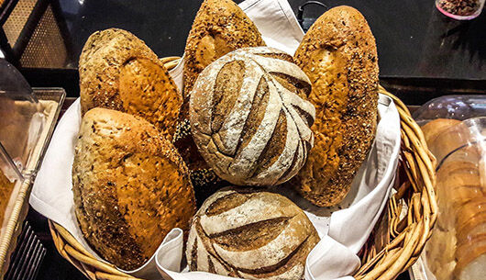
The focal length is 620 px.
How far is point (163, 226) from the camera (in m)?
0.736
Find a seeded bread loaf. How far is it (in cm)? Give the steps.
Position in the image: (337, 102)
Opposite edges: (330, 205), (345, 6)
Apparent size = sqrt((345 - 330)^2 + (205 - 6)^2) = 200 px
Physical size: about 25.0 cm
Distance from the camera = focal length * physical size / apparent size = 620 * 25.0 / 200 = 77.5 cm
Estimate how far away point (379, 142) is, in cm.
80.8
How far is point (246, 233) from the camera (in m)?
0.717
